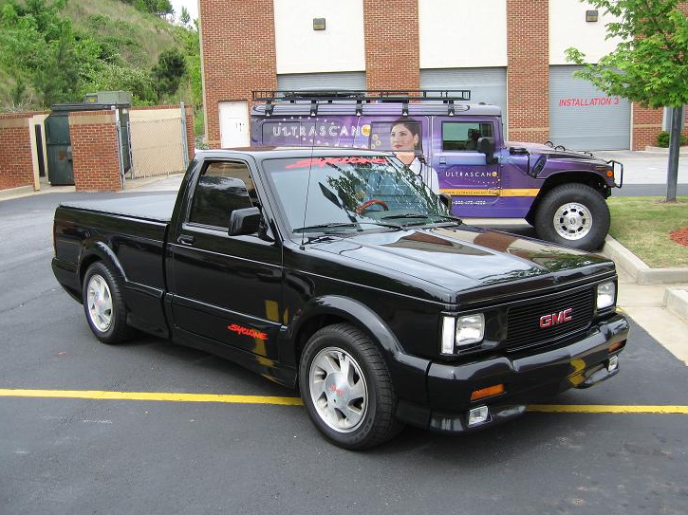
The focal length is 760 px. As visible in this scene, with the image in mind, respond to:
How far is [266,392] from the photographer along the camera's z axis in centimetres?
561

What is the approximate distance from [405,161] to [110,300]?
18.0 ft

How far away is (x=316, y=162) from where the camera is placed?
556 cm

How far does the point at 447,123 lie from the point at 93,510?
8.35 meters

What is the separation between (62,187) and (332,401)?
65.1ft

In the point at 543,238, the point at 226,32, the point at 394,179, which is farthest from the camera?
the point at 226,32

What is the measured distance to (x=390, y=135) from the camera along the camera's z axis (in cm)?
1127

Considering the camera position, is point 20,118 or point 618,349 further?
point 20,118

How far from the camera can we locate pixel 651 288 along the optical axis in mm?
8514

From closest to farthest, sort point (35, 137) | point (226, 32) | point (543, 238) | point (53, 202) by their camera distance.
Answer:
point (543, 238) → point (53, 202) → point (35, 137) → point (226, 32)

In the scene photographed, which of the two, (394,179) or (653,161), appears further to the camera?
(653,161)

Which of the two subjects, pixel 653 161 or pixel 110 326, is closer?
pixel 110 326

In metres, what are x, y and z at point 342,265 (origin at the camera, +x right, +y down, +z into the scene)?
(-0.01, 0.05, 4.54)

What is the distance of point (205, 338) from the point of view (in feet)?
18.6

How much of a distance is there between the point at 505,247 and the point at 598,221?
6.31 metres

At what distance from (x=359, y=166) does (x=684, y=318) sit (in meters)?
3.75

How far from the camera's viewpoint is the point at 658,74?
1060cm

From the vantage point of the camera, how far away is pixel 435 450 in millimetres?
4541

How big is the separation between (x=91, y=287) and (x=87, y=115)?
15453 millimetres

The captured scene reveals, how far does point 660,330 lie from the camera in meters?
7.02

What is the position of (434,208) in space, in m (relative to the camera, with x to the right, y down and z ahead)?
(0.70, -0.38, 5.88)

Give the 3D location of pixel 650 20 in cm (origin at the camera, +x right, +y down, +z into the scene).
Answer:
(458, -355, 1136)

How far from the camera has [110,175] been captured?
21.1 metres
